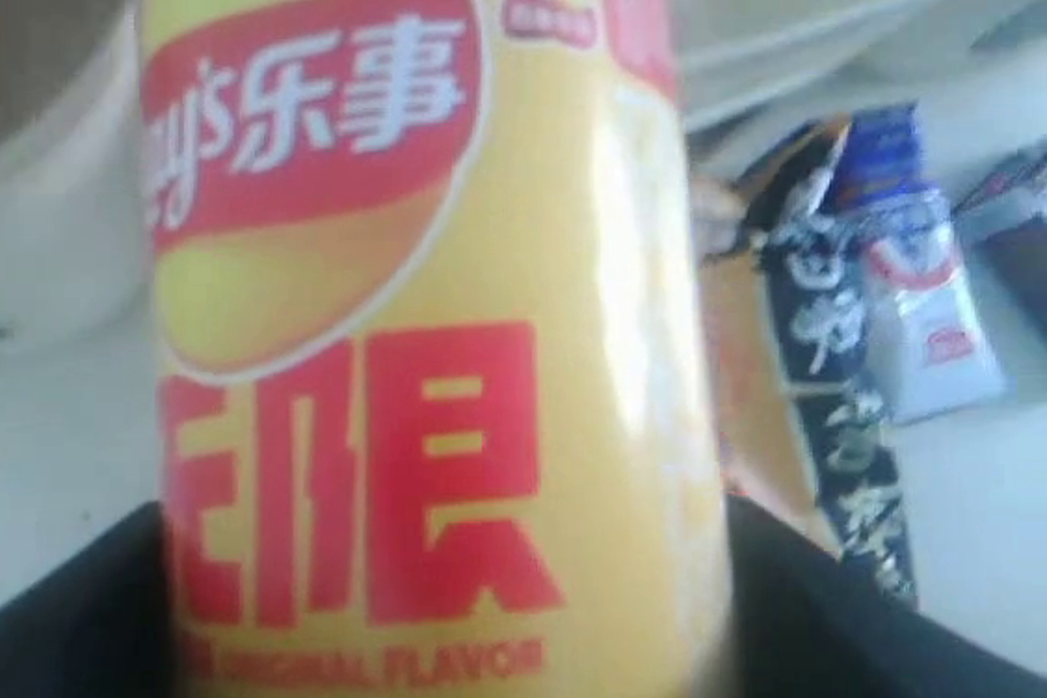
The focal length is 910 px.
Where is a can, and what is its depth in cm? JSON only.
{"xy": [449, 553], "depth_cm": 7.6}
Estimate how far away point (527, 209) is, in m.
0.082
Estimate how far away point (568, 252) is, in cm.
8.3
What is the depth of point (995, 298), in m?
0.350
